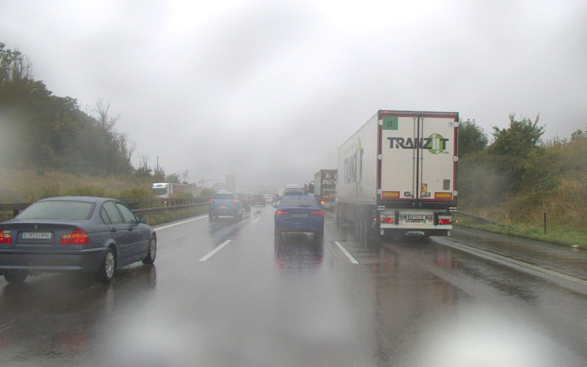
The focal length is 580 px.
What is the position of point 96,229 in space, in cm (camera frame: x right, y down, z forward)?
(-308, 69, 907)

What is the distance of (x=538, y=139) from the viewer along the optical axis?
36.5 metres

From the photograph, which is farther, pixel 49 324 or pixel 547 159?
pixel 547 159

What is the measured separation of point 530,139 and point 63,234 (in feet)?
110

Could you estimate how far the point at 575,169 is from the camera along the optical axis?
102 feet

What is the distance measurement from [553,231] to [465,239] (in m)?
6.48

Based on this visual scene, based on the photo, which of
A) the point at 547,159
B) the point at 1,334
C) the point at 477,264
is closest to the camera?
the point at 1,334

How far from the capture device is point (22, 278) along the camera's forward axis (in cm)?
855

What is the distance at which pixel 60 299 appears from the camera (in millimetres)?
8612

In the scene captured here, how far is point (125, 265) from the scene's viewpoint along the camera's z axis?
348 inches

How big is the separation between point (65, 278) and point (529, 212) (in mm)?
27030

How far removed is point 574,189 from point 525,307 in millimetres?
21801

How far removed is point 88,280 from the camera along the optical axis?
8771mm

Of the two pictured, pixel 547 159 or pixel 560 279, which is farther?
pixel 547 159

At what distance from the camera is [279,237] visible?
19377mm

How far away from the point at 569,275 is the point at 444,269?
2378 millimetres

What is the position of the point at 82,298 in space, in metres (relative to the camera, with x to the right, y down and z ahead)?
(-3.18, 1.65, 8.73)

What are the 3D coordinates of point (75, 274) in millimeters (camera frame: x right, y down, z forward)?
(-3287, 1301, 8737)

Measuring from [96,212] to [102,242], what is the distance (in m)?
0.53

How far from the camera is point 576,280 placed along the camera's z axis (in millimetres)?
10415

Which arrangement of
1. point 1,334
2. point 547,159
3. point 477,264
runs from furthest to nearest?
1. point 547,159
2. point 477,264
3. point 1,334

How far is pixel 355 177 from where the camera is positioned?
18169mm

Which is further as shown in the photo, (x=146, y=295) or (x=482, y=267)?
(x=482, y=267)
